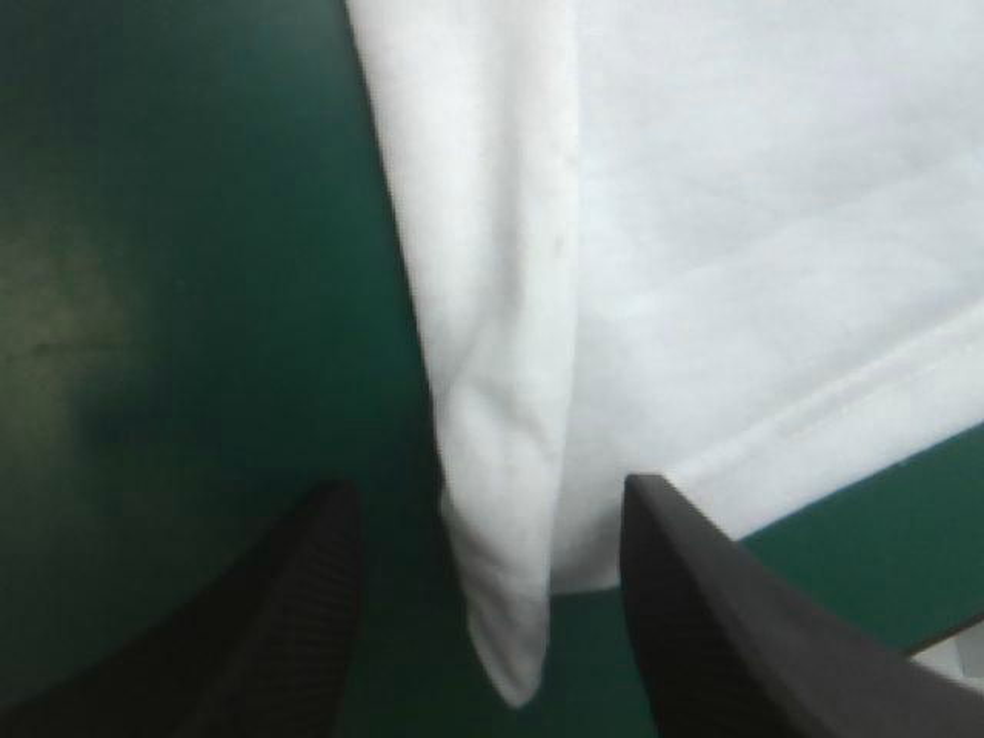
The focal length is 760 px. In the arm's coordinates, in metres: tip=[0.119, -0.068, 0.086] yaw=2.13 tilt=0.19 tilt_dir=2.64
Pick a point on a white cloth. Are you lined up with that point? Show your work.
White cloth: pixel (692, 222)
Spot straight below the gripper: (495, 530)
Error right in the image ≈ 0.036 m
Error up in the image ≈ 0.046 m
Image right, in the arm's axes = (cos(yaw), sin(yaw)) = (cos(2.13), sin(2.13)) = (-0.531, 0.848)
Image up, in the arm's axes = (-sin(yaw), cos(yaw)) = (-0.848, -0.531)
Move = error right · image right + error up · image up = 0.036 · (-0.531, 0.848) + 0.046 · (-0.848, -0.531) = (-0.058, 0.006) m
Goal = tip + move = (0.119, -0.068) + (-0.058, 0.006) = (0.061, -0.062) m
Length of the move = √((-0.058)² + 0.006²) = 0.058 m
Lined up (within 0.02 m)? 0.058 ≥ 0.02, so no
